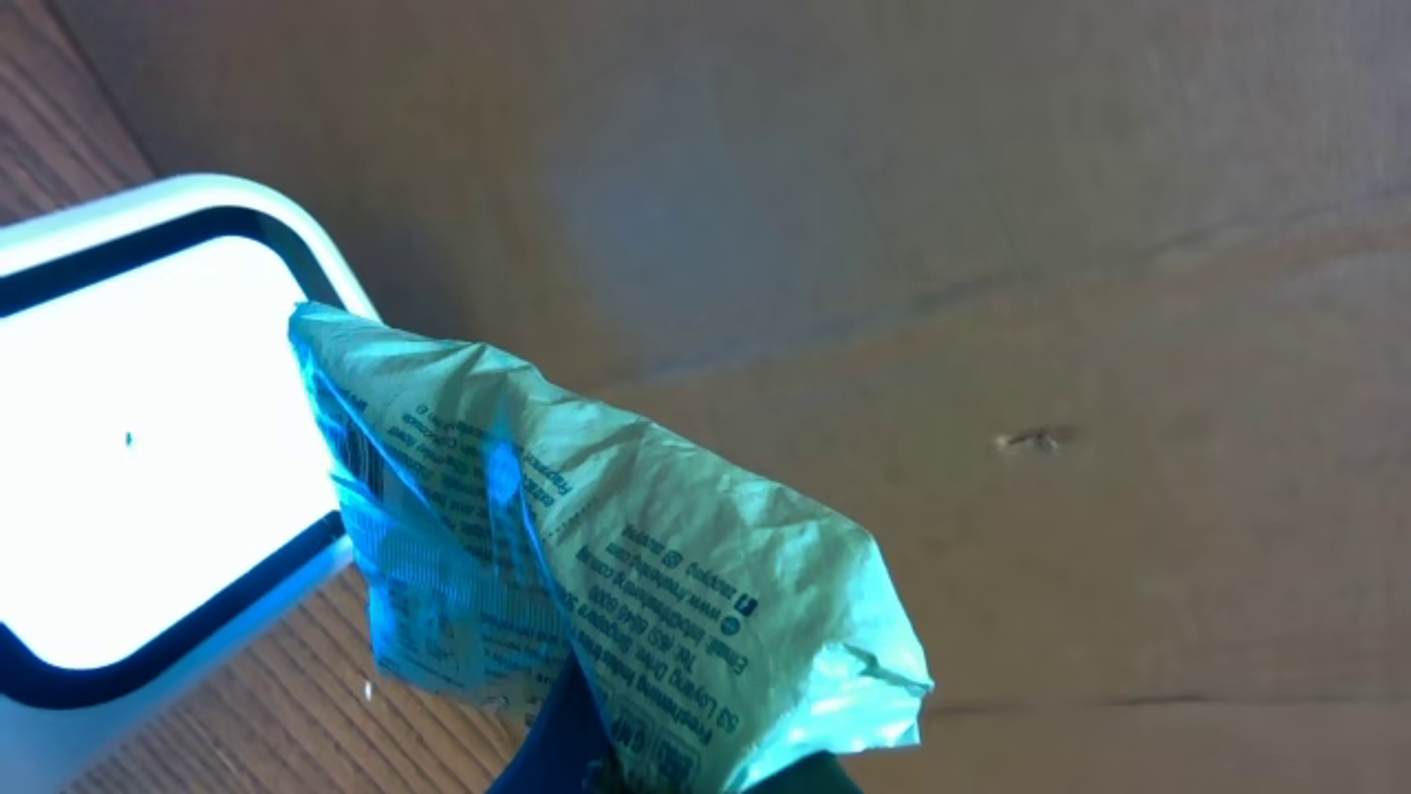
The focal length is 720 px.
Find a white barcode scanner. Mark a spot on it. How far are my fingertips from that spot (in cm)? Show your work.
Where the fingertips would meet: pixel (697, 657), depth ≈ 9.5 cm
White barcode scanner: pixel (173, 530), depth ≈ 13.6 cm
Ahead = object depth − fingertip depth = 13.6 − 9.5 = 4.1 cm
Right of the fingertips ≈ -10.1 cm
Down from the fingertips ≈ -0.9 cm
Straight-line distance = √(ahead² + right² + down²) = √(4.1² + (-10.1)² + (-0.9)²) = 10.9 cm
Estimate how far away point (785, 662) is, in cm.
6.8
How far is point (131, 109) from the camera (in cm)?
21.9
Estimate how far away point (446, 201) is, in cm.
21.3
